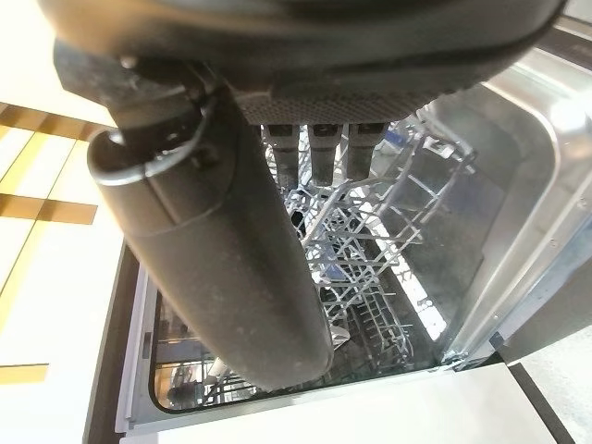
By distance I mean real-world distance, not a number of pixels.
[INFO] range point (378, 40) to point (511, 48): 2.5 centimeters
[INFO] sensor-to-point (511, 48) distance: 4.9 centimeters
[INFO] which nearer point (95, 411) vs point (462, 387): point (95, 411)
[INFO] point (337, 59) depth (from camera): 4.8 centimeters
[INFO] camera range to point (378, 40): 4.4 centimeters
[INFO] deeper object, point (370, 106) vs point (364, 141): point (364, 141)
